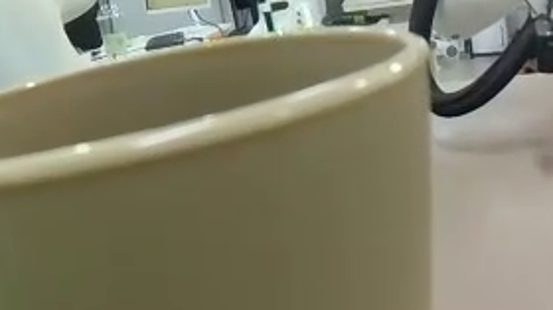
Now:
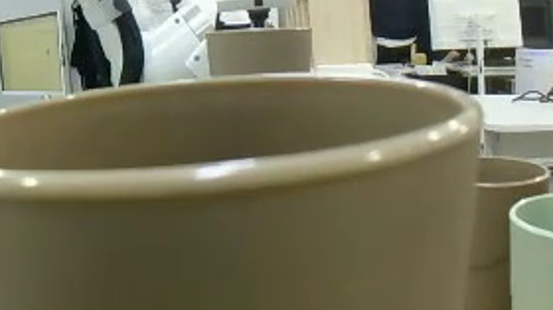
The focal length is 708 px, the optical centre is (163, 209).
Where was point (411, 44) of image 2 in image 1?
out of view
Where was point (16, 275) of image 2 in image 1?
on the gripper
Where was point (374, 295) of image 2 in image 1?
on the gripper
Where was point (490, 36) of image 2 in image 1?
out of view
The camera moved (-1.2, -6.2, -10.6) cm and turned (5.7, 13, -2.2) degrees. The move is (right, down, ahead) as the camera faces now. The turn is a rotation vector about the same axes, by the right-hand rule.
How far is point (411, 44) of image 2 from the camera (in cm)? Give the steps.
In image 1: out of view, so can't triangulate
Depth: about 526.0 cm
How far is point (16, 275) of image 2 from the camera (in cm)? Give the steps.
In image 1: it moves with the camera, so can't triangulate
Depth: about 6.5 cm
